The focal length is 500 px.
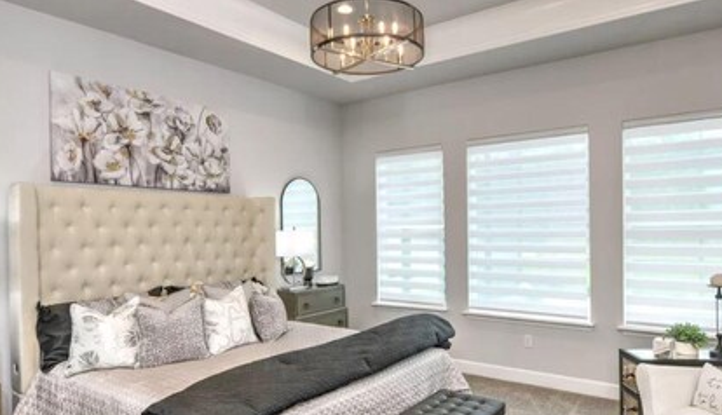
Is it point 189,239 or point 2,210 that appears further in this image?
point 189,239

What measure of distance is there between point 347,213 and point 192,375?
3337 mm

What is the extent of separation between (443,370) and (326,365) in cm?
104

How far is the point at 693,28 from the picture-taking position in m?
3.79

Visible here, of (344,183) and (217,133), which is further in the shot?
(344,183)

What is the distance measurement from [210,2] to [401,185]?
2.66 meters

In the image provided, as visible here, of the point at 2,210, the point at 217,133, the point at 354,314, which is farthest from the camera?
the point at 354,314

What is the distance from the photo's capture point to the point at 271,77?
15.7 feet

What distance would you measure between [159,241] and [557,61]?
368 cm

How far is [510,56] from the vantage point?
433 centimetres

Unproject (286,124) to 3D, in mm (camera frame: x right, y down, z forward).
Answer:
(-766, -847, 5160)

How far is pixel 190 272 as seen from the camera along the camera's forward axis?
401 cm

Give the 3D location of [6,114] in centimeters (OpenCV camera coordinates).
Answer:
(-226, -59, 317)

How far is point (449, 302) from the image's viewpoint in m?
5.08

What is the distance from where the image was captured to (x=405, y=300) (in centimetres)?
540

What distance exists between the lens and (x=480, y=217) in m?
4.91

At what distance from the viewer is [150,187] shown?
388cm

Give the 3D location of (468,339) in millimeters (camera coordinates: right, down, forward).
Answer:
(1071, 1323, 4954)

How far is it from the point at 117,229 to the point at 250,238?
1.23 metres

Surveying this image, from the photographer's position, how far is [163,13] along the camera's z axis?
3.36m

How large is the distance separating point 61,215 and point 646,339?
4.44 meters

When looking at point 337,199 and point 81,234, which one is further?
point 337,199

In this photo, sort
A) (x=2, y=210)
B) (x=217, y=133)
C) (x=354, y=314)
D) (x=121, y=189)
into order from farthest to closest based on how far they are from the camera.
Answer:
(x=354, y=314)
(x=217, y=133)
(x=121, y=189)
(x=2, y=210)
